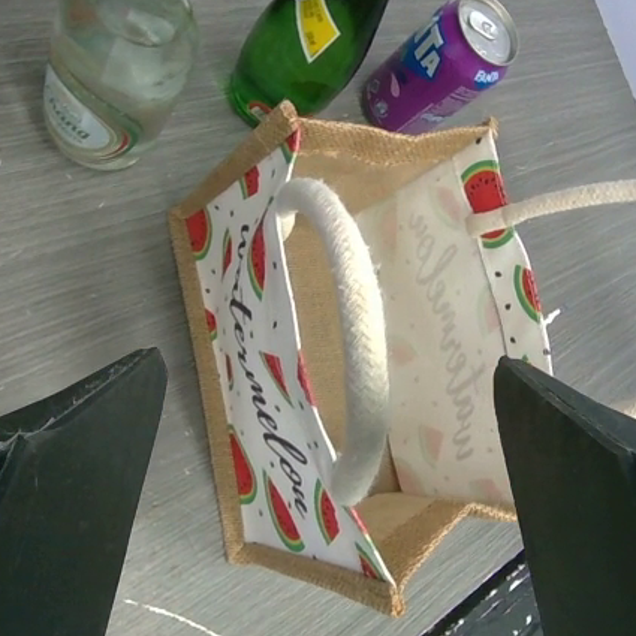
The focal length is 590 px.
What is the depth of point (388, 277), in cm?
37.9
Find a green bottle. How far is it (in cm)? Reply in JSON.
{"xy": [315, 26], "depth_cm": 32.3}
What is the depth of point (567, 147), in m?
0.596
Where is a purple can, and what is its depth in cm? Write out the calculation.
Pixel: (440, 63)
Edge pixels: (409, 36), (471, 101)
Size in the image = √((471 − 409)² + (101 − 36)²) = 90 px
Physical size ≈ 6.3 cm
Depth = focal length × physical size ÷ size in the image = 590 × 6.3 ÷ 90 = 41.3 cm
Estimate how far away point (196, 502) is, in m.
0.346
